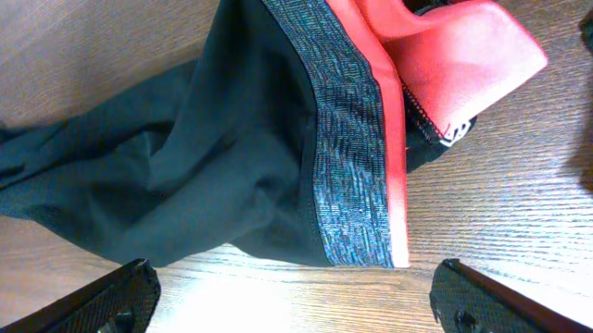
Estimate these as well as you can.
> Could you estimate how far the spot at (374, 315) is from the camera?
21.4 cm
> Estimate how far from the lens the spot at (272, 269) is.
24.6 cm
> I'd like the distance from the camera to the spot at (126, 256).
28.4 cm
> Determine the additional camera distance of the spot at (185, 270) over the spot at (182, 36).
5.8 cm
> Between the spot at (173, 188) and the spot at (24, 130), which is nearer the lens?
the spot at (173, 188)
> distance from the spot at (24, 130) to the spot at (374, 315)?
45.5 cm
